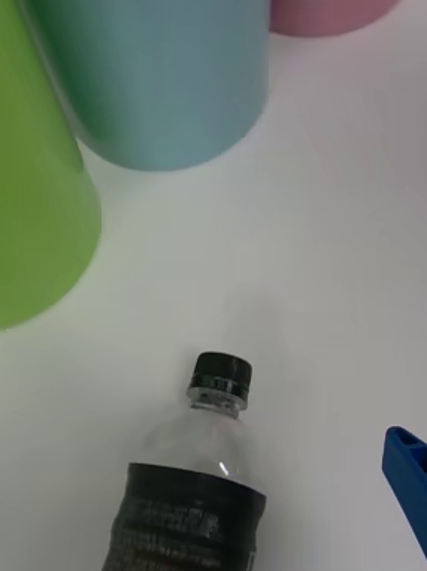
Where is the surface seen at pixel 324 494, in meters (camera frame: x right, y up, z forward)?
(0.059, -0.111, 0.317)

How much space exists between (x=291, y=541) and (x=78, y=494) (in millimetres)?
119

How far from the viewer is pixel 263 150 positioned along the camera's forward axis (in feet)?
1.369

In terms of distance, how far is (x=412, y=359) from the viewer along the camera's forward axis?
343mm

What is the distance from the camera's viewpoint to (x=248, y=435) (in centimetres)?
33.3

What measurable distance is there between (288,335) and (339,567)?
127mm

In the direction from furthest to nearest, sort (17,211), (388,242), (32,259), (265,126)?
1. (265,126)
2. (388,242)
3. (32,259)
4. (17,211)

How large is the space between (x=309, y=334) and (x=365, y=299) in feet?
0.131

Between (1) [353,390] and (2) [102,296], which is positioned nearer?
(1) [353,390]

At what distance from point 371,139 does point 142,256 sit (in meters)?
0.177

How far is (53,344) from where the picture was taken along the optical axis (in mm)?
369

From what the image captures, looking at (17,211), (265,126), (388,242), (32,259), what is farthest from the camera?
(265,126)

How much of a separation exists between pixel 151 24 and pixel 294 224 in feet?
0.512

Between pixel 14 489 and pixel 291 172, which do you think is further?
pixel 291 172

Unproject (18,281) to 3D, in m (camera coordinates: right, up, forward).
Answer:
(-0.114, 0.002, 0.336)

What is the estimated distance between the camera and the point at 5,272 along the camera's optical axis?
0.323 metres

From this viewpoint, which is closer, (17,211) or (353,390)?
(17,211)

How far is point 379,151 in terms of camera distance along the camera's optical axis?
16.02 inches

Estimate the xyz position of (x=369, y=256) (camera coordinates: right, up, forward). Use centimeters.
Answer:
(9.7, 1.8, 37.3)

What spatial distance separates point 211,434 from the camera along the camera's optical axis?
0.938ft

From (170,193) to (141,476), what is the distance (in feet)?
0.675

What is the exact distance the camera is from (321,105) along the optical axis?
0.430 m

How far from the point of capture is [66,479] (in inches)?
13.00
